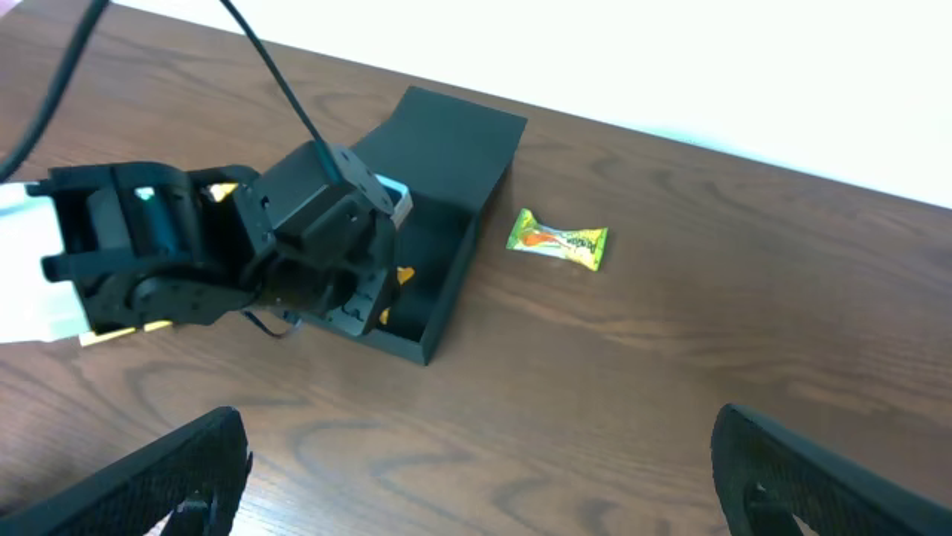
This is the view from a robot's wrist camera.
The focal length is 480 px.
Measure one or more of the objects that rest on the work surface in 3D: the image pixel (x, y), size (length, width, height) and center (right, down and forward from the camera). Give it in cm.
green snack packet: [586, 247]; [12.2, 5.1, 3.0]; [10.7, -3.8, 64.3] cm

